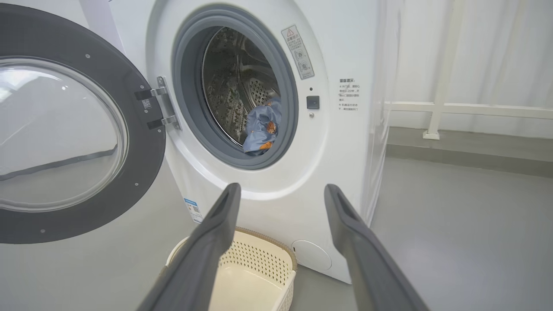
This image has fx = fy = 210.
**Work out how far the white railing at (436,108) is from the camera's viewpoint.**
991 mm

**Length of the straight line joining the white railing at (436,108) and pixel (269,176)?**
975 mm

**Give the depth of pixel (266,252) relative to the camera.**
557 mm

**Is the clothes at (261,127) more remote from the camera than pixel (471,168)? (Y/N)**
N

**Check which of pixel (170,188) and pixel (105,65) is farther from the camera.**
Pixel (170,188)

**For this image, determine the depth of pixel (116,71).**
451 mm

